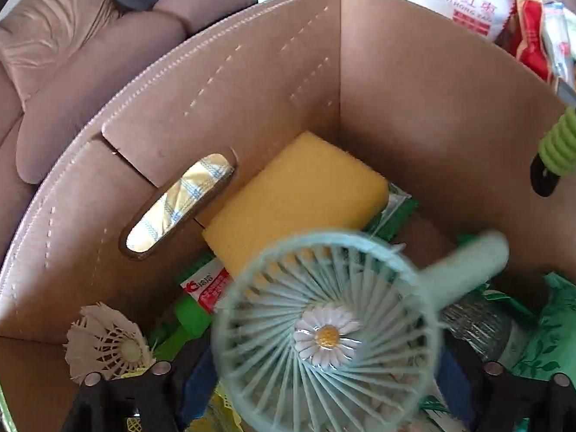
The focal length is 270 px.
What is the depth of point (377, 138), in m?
0.178
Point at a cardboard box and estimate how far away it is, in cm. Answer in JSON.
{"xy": [363, 68], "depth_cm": 13.2}
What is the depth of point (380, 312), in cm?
8.2
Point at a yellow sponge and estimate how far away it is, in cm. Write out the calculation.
Position in the image: (312, 186)
Endpoints: (231, 275), (355, 158)
Apparent span = √((355 − 231)² + (275 − 158)²) = 170 px
Actual span ≈ 9.8 cm
Depth = focal length × actual span ÷ apparent span = 270 × 9.8 ÷ 170 = 15.6 cm
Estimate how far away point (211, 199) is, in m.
0.148
